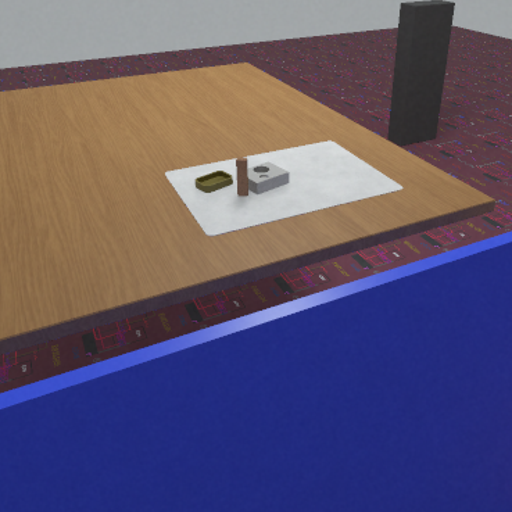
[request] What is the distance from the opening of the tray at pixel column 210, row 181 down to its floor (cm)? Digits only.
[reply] 1.1
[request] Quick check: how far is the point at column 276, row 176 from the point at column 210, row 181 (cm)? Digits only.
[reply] 14.7
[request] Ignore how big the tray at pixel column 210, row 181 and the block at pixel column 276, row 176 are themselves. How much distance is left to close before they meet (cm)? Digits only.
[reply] 1.0
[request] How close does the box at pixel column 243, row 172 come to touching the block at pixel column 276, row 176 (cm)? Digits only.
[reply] 1.1
